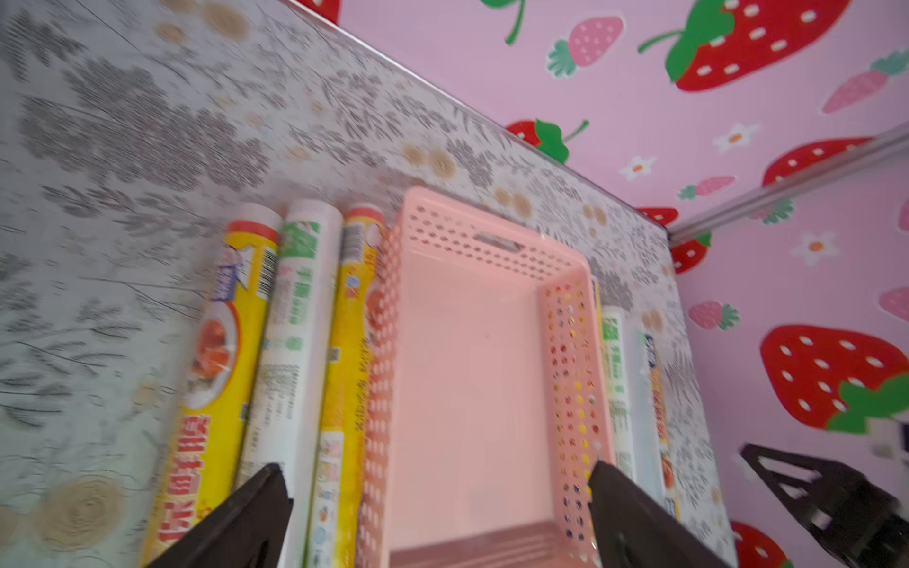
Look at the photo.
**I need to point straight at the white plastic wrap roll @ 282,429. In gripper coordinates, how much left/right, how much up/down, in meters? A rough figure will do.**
Shift 0.11 m left and 0.09 m down.

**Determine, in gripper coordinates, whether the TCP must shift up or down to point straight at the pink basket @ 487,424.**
The gripper should go down.

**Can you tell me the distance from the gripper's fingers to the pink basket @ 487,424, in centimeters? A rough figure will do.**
Distance is 27 cm.

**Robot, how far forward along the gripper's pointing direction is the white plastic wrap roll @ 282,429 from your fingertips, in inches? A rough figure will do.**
4 in along the approach axis.

